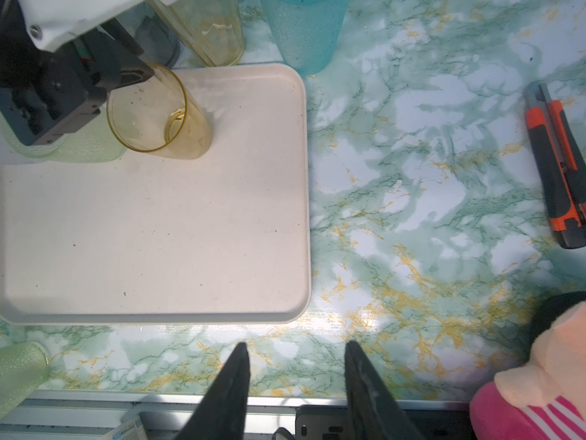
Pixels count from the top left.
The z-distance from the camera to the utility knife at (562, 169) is twenty-five centimetres.
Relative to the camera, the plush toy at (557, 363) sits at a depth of twenty-two centimetres.
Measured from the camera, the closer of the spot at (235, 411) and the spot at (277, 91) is the spot at (235, 411).
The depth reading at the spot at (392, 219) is twenty-eight centimetres.
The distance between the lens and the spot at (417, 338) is twenty-eight centimetres.
